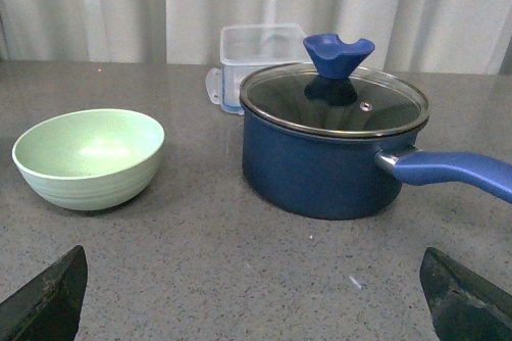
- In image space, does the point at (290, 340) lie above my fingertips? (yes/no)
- No.
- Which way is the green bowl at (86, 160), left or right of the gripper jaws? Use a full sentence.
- To line up with the green bowl, the gripper must shift left.
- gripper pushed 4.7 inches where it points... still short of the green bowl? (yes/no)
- yes
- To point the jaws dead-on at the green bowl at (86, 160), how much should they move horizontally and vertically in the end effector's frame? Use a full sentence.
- To center the green bowl at (86, 160) on the tool axis, the gripper moves 5.5 inches to the left and 5.4 inches down.
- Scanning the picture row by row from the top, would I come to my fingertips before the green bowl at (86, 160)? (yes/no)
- No.
